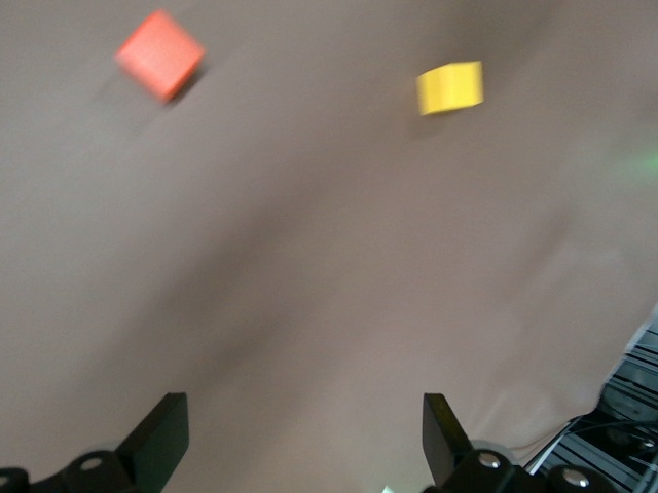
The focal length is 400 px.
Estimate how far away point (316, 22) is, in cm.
45.1
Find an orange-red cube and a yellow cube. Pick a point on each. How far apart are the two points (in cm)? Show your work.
Orange-red cube: at (159, 54), depth ≈ 35.4 cm
Yellow cube: at (451, 88), depth ≈ 48.6 cm
Gap across the image ≈ 30.2 cm
Depth gap = 48.6 - 35.4 = 13.2 cm
Distance = √(gap across the image² + depth gap²) = √(30.2² + 13.2²) = 33.0 cm
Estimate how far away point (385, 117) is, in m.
0.506
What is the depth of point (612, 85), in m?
0.682
